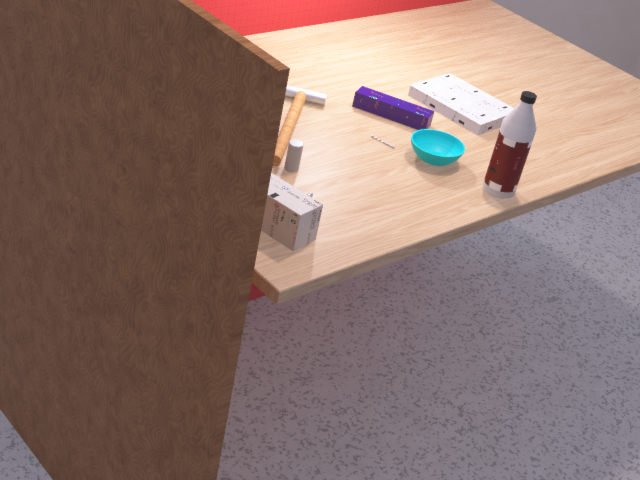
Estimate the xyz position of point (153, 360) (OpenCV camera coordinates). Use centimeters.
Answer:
(-30.6, 22.1, 188.0)

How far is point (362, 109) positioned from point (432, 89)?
0.202m

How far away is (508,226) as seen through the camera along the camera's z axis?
376.9 centimetres

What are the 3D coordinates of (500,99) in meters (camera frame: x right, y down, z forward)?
(0.438, -0.341, 2.484)

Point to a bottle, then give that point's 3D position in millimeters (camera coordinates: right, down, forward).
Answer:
[511, 149], at (378, -178, 2019)

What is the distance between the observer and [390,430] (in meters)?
2.765

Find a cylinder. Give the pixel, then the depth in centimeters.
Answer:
[293, 156], 199.2 centimeters

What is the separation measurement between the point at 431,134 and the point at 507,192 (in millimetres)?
225

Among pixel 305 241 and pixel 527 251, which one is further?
pixel 527 251

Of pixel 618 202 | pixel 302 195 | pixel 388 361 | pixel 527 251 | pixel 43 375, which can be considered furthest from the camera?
pixel 618 202

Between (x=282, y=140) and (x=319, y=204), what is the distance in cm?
31.7

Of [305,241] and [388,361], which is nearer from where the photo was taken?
[305,241]

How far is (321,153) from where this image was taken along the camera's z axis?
6.887ft

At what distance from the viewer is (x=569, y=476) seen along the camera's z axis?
2.743 m

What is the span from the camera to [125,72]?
169.9 centimetres

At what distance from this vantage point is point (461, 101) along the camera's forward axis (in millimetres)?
2367

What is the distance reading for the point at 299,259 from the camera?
1772 millimetres

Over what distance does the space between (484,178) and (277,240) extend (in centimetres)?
52.4

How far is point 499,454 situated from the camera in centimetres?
276.4
